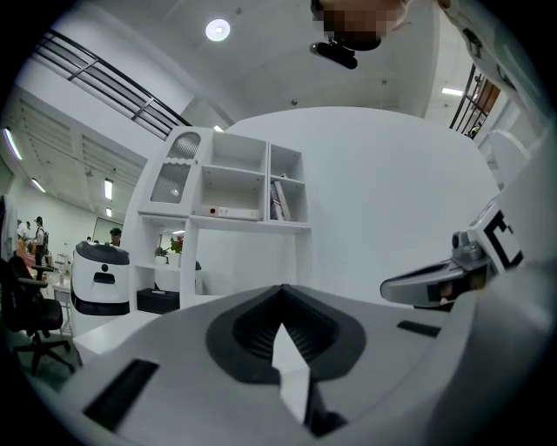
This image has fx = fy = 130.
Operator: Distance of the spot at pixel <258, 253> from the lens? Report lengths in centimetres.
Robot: About 117.9 centimetres.
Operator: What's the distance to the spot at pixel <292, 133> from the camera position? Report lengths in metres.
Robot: About 1.437 metres.
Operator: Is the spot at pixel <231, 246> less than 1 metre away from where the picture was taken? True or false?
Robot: False.
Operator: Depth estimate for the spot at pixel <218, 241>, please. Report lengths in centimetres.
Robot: About 140.8 centimetres.
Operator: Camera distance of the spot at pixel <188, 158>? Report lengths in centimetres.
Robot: About 62.0 centimetres.
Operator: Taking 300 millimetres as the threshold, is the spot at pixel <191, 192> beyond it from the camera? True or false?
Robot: True.
